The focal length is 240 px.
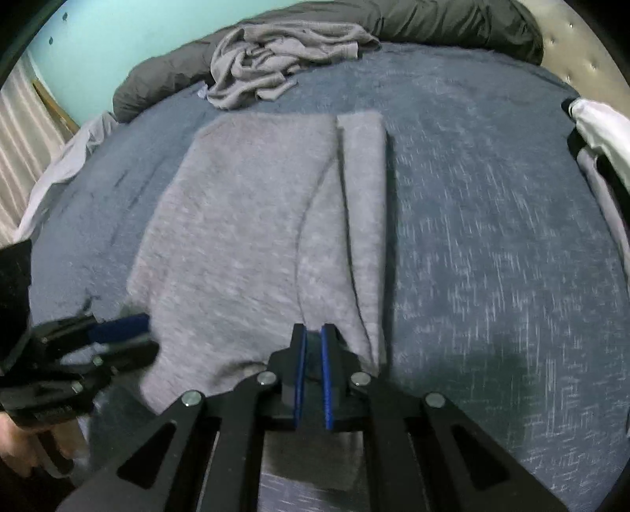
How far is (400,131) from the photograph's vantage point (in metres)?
0.218

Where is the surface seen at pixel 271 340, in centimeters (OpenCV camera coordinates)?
(-2.2, 3.6, 11.8)

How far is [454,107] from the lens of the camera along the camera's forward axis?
22.5 centimetres

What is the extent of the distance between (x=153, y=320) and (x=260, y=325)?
9.6 centimetres

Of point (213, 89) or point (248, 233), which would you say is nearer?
point (248, 233)

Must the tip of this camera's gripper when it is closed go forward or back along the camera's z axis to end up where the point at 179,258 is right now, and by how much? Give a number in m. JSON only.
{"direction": "forward", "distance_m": 0.032}

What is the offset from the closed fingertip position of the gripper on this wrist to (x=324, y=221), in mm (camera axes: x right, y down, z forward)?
(4, -65, 8)

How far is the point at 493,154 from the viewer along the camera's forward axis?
0.171m

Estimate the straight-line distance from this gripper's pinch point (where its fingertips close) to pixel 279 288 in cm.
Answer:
3.4

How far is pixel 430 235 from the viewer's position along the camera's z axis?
0.152m

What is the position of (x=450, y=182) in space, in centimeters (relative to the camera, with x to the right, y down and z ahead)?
(11.3, -7.4, 17.0)

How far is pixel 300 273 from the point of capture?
12.7 cm

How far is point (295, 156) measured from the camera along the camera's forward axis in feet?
0.558

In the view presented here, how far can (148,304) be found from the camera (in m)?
0.159

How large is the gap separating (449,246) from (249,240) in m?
0.133

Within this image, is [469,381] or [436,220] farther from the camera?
[436,220]

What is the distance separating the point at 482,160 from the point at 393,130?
100 mm

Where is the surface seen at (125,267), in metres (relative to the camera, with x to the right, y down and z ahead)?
(-0.218, -0.004, 0.215)

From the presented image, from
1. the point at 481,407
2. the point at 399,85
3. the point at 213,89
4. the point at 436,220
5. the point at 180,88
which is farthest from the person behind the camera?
the point at 180,88

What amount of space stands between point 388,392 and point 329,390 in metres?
0.020

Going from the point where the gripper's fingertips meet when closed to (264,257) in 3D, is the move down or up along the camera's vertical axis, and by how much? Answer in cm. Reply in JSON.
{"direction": "up", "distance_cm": 4.4}

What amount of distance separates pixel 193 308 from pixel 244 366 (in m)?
0.055

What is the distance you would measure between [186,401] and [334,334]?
0.219 ft

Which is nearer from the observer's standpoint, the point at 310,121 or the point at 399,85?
the point at 310,121

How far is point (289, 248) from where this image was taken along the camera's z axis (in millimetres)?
140

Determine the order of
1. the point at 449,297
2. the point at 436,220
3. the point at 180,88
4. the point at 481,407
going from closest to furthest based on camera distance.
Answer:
the point at 481,407
the point at 449,297
the point at 436,220
the point at 180,88

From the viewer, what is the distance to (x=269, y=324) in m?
0.123
